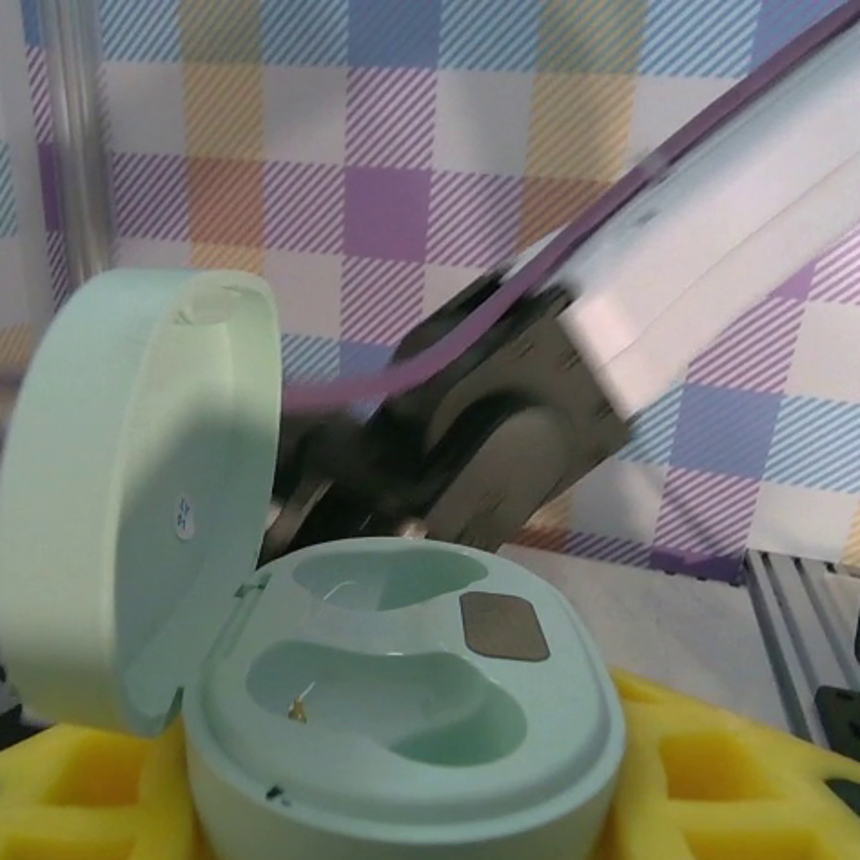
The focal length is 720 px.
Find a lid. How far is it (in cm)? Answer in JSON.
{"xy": [106, 570], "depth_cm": 4.9}
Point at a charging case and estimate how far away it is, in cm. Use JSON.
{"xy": [396, 703], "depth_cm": 6.9}
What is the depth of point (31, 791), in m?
0.061
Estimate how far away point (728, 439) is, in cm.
68.9
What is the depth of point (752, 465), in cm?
69.1
